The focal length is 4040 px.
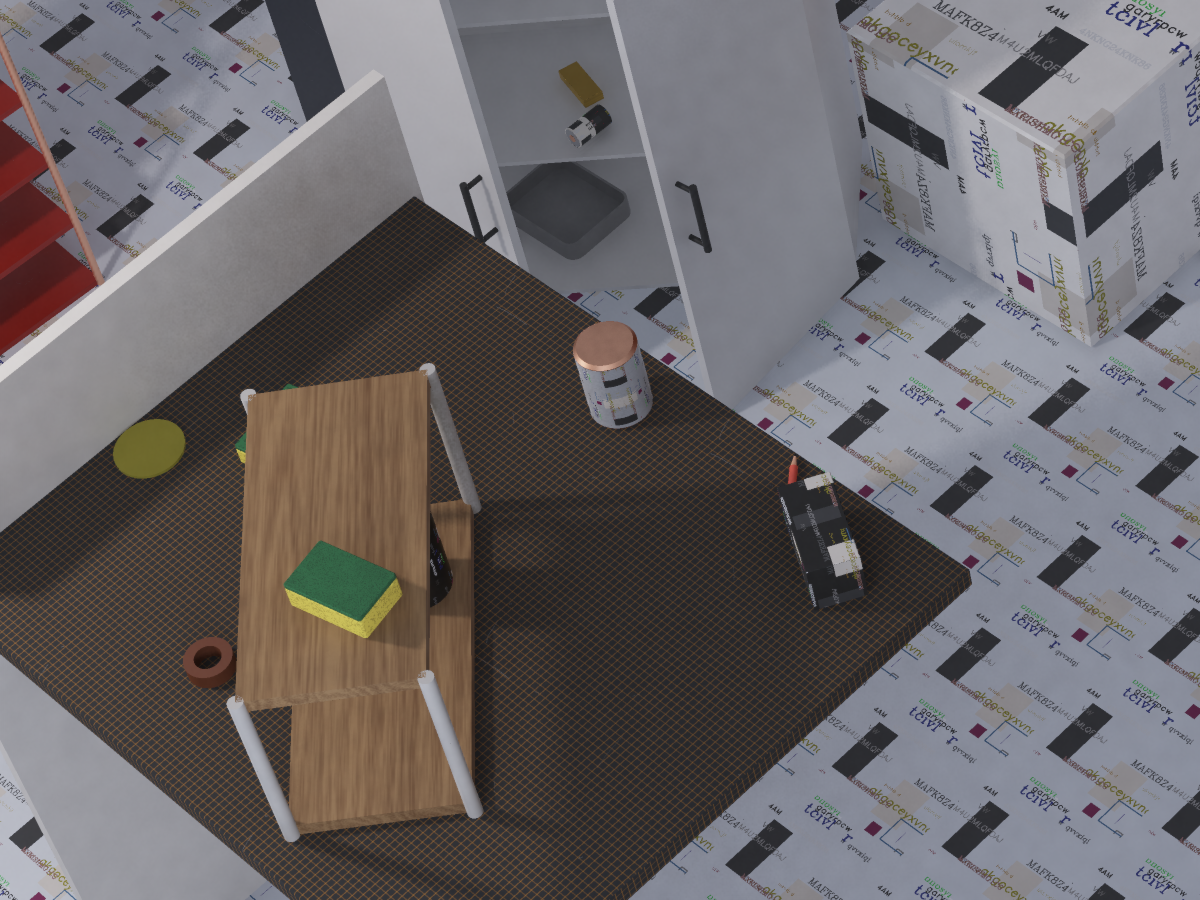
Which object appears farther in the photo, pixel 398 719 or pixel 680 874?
pixel 680 874

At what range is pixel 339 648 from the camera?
4162 mm

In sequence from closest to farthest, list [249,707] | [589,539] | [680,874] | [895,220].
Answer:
[249,707] < [589,539] < [680,874] < [895,220]

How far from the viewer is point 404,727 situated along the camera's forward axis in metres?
4.366

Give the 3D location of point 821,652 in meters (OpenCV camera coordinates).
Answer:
(0.238, 0.218, 4.348)

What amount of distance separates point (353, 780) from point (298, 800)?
6.3 centimetres

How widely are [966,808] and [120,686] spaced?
1.273 m

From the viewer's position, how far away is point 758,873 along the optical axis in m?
5.243

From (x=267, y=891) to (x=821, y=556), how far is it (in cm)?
131.8

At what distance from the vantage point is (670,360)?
583.9cm

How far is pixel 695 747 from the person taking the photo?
14.104 ft

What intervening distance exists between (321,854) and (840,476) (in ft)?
5.032

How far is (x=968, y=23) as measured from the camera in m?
5.604

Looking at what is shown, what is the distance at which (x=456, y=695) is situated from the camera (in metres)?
4.381

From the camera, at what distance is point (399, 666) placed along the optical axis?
4.132 meters

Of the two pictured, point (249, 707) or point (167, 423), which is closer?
point (249, 707)

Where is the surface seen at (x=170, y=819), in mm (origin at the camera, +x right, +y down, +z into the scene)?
(-550, 473, 5171)

